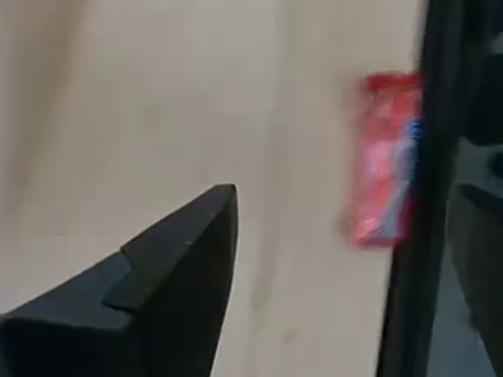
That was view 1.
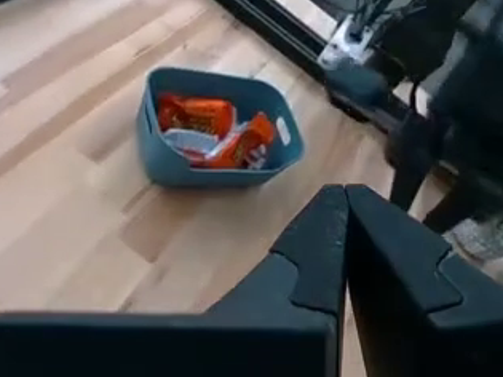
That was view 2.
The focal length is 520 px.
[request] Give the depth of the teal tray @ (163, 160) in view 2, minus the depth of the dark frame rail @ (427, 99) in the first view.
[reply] 256 millimeters
